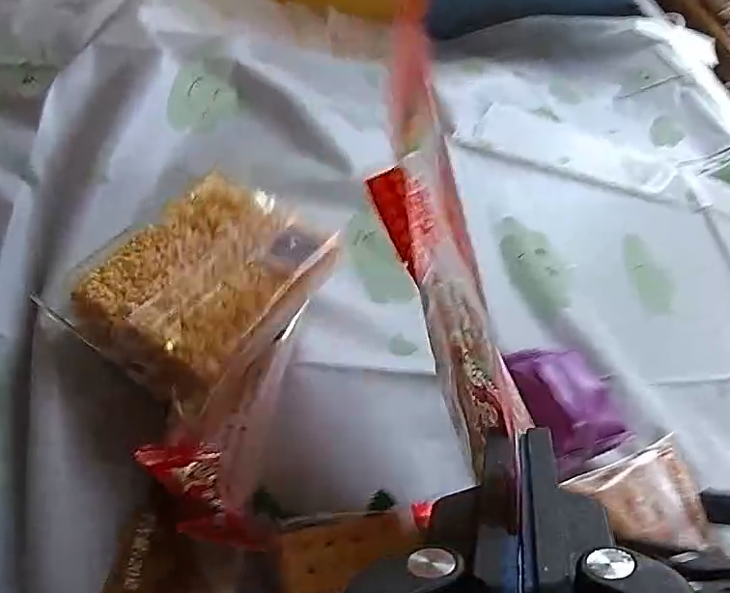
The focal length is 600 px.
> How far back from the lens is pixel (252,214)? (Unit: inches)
9.7 inches
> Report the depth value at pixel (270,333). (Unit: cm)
22.4 centimeters
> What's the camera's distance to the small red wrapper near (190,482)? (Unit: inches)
6.9 inches
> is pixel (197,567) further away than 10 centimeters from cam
Yes
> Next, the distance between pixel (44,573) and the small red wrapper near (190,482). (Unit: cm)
6.1 centimeters
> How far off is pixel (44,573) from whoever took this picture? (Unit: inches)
6.1 inches
